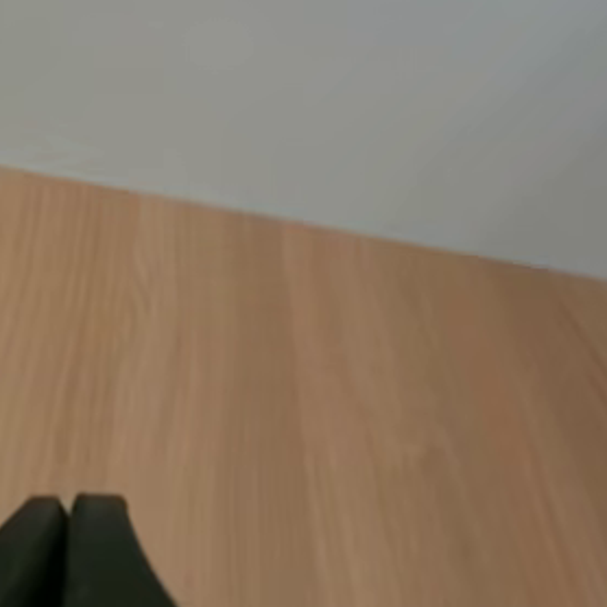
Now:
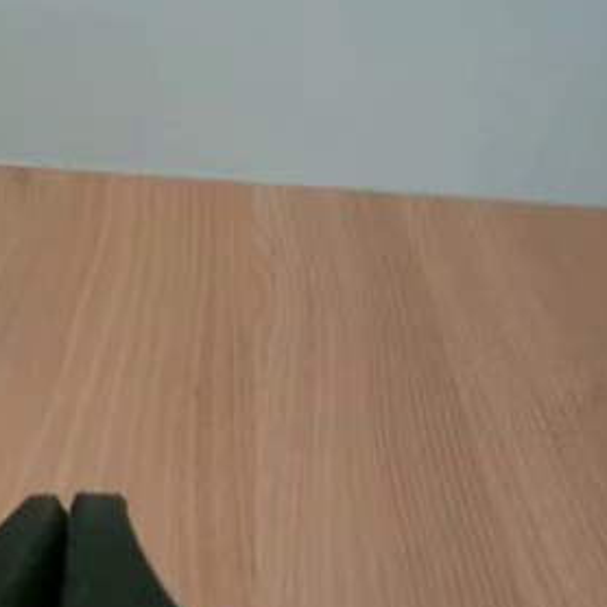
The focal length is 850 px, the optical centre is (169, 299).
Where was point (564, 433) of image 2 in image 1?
[391, 498]
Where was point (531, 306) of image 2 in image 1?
[385, 359]
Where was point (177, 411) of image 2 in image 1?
[35, 452]
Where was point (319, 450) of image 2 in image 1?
[165, 504]
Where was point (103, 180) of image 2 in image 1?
out of view
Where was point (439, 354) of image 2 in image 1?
[292, 405]
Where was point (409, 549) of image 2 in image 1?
out of view
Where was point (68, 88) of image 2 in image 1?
out of view
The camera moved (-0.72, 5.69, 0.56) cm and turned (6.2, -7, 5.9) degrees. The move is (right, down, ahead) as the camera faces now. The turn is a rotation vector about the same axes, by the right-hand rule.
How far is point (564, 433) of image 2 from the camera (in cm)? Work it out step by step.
In image 1: (391, 498)
Lens distortion: small
Corrected for the turn = (391, 498) rotated by (-6.2, 7, -5.9) degrees = (541, 577)
Shift in y = 577 - 433 = 144 px
Pixels from centre = 577 - 299 = 278 px
Depth = (focal length * move down - pixels from centre * move ahead) / shift = (850 * 5.69 - 278 * 0.56) / 144 = (4836.5 - 155.68) / 144 = 4680.82 / 144 = 32.5 cm
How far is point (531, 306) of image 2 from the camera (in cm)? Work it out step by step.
In image 1: (385, 359)
Lens distortion: small
Corrected for the turn = (385, 359) rotated by (-6.2, 7, -5.9) degrees = (513, 427)
Shift in y = 427 - 306 = 121 px
Pixels from centre = 427 - 299 = 128 px
Depth = (focal length * move down - pixels from centre * move ahead) / shift = (850 * 5.69 - 128 * 0.56) / 121 = (4836.5 - 71.68) / 121 = 4764.82 / 121 = 39.4 cm
